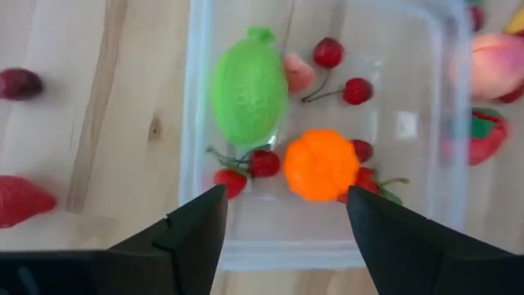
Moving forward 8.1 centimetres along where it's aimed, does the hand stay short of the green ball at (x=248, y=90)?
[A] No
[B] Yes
[A] No
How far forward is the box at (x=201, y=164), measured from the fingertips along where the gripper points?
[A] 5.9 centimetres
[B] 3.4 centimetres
[B] 3.4 centimetres
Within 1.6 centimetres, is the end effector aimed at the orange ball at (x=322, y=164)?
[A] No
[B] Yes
[A] No
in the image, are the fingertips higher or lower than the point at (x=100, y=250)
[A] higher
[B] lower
[A] higher
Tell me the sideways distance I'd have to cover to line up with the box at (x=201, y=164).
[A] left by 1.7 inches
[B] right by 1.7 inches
[A] left by 1.7 inches
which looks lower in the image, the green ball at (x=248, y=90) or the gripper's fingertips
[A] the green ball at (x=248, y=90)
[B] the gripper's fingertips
[B] the gripper's fingertips
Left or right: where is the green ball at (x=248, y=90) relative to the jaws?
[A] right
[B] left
[B] left
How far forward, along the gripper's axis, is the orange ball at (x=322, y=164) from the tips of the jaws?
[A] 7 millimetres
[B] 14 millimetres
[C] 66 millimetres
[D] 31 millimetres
[C] 66 millimetres
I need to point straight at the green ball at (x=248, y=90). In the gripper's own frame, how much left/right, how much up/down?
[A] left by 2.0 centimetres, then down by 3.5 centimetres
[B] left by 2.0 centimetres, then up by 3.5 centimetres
[B] left by 2.0 centimetres, then up by 3.5 centimetres
